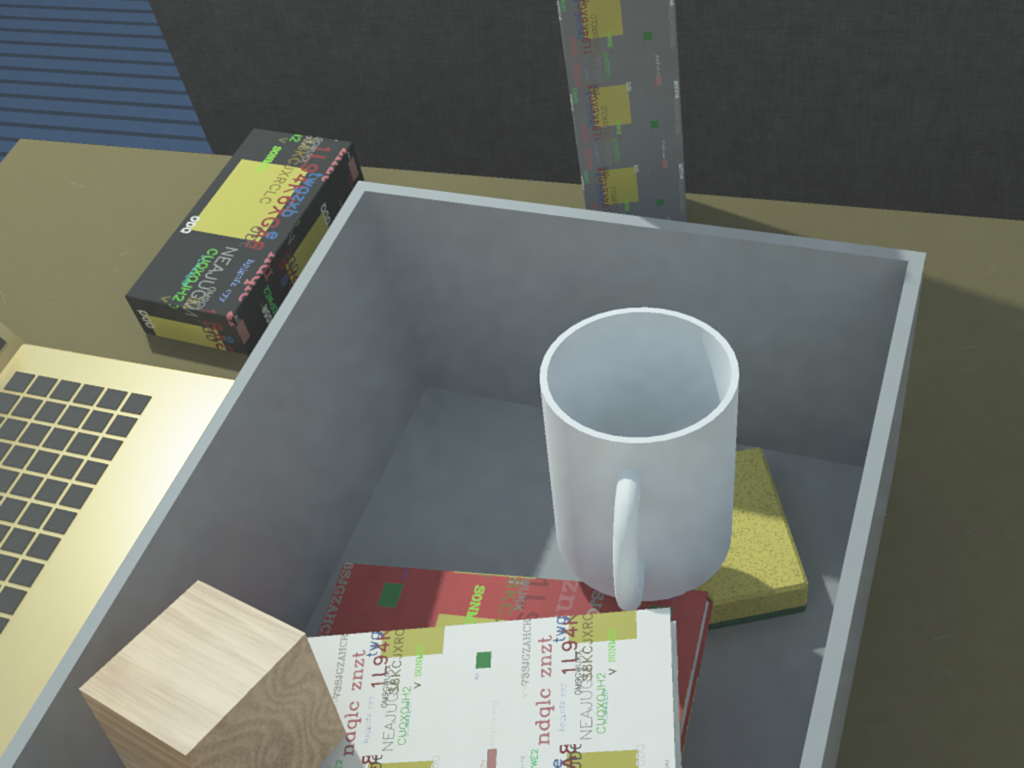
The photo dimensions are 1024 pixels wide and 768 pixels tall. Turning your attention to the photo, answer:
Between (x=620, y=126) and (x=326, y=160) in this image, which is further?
(x=326, y=160)

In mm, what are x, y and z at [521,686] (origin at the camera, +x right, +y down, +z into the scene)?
(4, 123, 498)

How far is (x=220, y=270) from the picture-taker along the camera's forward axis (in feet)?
2.759

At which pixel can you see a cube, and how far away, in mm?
(215, 691), 456 mm

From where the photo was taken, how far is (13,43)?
2915mm

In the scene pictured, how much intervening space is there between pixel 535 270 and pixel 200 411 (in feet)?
0.861

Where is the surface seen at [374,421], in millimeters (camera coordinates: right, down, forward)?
(-82, 22, 727)

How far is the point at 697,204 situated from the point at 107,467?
1.439ft

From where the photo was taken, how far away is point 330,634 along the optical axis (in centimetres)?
65.3

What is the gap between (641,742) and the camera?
1.545 ft

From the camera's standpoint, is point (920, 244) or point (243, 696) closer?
point (243, 696)

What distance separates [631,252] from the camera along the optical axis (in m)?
0.632

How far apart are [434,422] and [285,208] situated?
21.3 cm

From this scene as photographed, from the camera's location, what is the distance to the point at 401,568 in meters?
0.657

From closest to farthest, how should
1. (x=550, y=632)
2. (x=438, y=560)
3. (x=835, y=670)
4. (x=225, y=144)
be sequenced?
(x=835, y=670) → (x=550, y=632) → (x=438, y=560) → (x=225, y=144)

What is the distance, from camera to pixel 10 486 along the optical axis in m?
0.778

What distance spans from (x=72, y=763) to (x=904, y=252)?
1.424 feet

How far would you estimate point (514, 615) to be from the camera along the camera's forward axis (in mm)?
609
